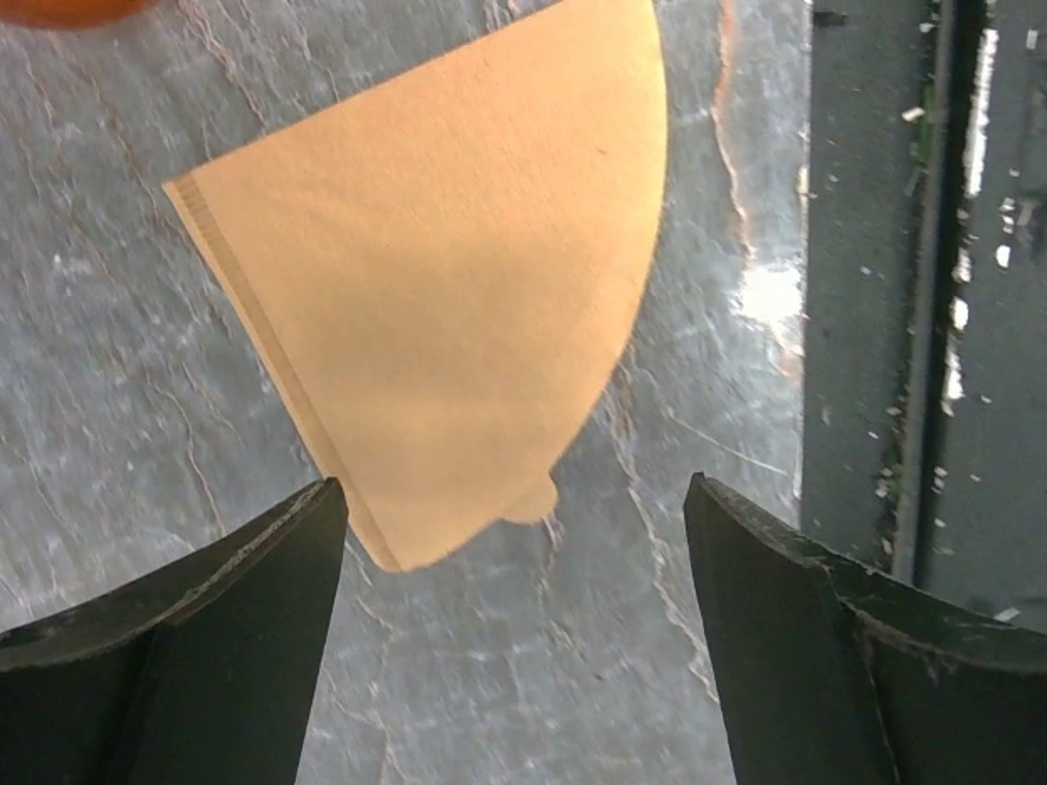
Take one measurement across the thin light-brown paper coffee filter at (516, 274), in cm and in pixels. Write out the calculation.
Actual size: about 10.4 cm
Edge pixels: (278, 384), (660, 209)
Size in the image = sqrt((660 - 278)^2 + (384 - 209)^2) = 420 px
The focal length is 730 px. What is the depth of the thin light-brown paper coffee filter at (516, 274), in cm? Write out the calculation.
Distance from the camera = focal length * actual size / size in the image = 730 * 10.4 / 420 = 18.1 cm
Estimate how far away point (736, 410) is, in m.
0.177
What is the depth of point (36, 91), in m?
0.168
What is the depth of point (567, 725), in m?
0.218
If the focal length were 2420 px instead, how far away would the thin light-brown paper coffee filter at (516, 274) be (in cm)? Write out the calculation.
Distance from the camera = focal length * actual size / size in the image = 2420 * 10.4 / 420 = 59.9 cm
